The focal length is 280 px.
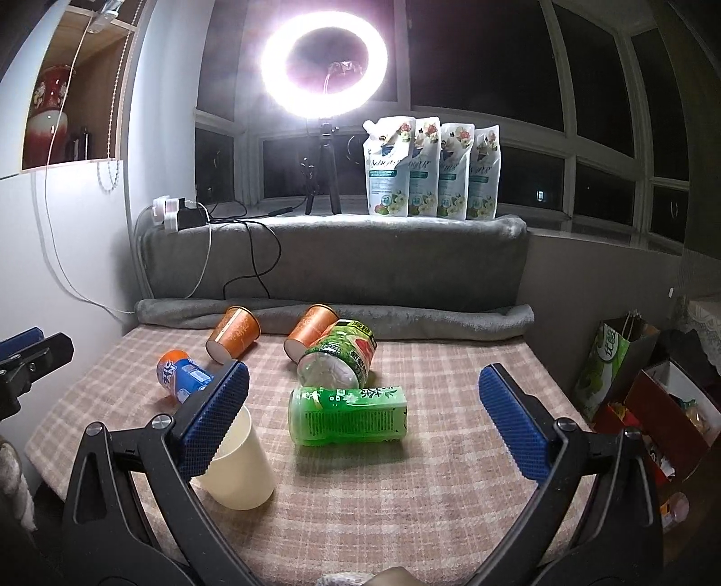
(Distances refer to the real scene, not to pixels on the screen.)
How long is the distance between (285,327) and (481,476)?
0.38 m

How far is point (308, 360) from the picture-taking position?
304 millimetres

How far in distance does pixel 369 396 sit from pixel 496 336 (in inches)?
10.89

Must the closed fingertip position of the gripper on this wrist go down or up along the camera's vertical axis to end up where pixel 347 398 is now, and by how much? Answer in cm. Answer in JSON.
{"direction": "down", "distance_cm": 7.4}

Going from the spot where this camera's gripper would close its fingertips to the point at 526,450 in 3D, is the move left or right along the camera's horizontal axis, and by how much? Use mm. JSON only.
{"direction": "right", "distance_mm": 49}

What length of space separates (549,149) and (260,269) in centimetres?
134.9

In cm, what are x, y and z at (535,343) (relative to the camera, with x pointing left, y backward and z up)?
(-37.5, -50.8, -12.5)

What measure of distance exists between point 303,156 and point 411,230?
0.91 metres

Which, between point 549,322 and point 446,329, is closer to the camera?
point 446,329

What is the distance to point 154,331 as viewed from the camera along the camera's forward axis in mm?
457

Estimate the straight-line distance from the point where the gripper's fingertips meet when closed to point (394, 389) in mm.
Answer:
163

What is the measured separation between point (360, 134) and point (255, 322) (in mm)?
979

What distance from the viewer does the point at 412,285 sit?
48.1cm

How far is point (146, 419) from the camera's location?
24.6 cm

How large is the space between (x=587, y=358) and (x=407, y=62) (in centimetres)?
129.1

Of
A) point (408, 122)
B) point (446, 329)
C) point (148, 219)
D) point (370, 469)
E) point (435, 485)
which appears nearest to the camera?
point (435, 485)

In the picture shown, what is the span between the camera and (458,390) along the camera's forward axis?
1.105ft

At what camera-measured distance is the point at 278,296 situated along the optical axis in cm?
50.3

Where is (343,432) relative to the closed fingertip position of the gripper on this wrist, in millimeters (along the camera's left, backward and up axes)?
(19, -109, -103)

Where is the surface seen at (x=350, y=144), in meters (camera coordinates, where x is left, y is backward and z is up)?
(0.049, -1.106, 0.618)

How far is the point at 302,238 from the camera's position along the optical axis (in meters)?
0.47

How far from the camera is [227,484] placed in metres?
0.15

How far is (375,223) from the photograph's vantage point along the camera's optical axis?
456 millimetres

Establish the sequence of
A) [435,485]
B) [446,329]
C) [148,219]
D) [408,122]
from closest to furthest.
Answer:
[435,485] → [446,329] → [408,122] → [148,219]

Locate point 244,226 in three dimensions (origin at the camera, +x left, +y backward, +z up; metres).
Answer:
(0.216, -0.471, 0.109)

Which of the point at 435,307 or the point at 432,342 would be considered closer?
the point at 432,342

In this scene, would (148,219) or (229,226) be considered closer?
(229,226)
